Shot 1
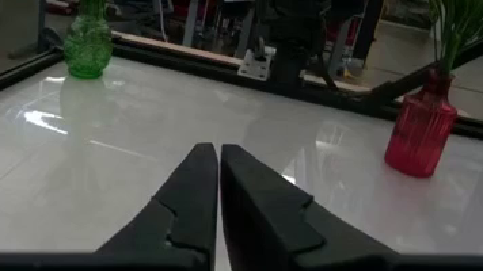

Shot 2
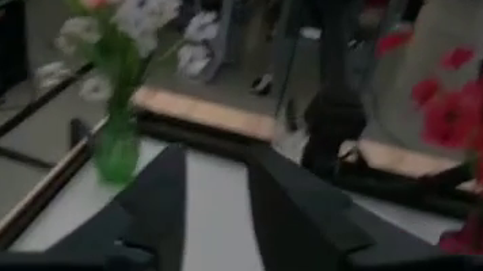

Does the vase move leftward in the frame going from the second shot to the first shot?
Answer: no
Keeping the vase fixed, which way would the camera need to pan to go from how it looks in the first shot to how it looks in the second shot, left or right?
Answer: right
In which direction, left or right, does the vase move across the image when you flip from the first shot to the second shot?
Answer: left
